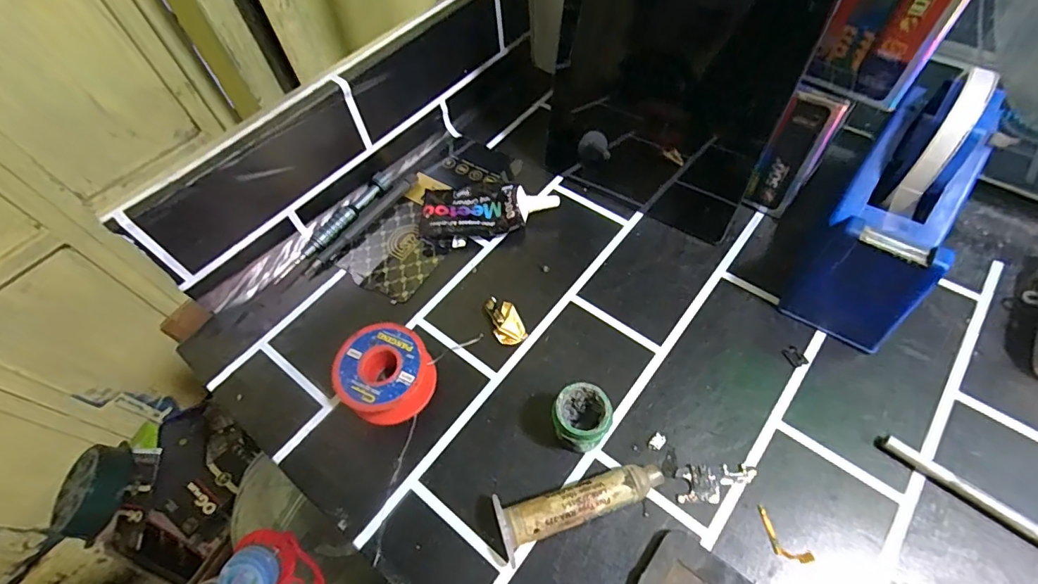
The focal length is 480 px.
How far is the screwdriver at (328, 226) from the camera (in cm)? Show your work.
Edges: (276, 280), (391, 172)
Real span across the line of sight ≈ 11.7 cm
Span in the image = √((391 - 276)² + (280 - 172)²) = 158 px
Distance = focal length · real span / span in the image = 480 · 11.7 / 158 = 35.5 cm
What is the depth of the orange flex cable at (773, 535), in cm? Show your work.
Edges: (757, 508), (813, 561)
Real span across the line of sight ≈ 3.9 cm
Span in the image = √((813 - 757)² + (561 - 508)²) = 77 px
Distance = focal length · real span / span in the image = 480 · 3.9 / 77 = 24.3 cm
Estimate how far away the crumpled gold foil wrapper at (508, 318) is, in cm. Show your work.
Edges: (492, 295), (514, 346)
Real span across the line of sight ≈ 3.6 cm
Span in the image = √((514 - 492)² + (346 - 295)²) = 56 px
Distance = focal length · real span / span in the image = 480 · 3.6 / 56 = 30.9 cm
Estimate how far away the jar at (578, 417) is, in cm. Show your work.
Edges: (582, 381), (582, 453)
Real span across the line of sight ≈ 3.9 cm
Span in the image = 453 - 381 = 72 px
Distance = focal length · real span / span in the image = 480 · 3.9 / 72 = 26.0 cm
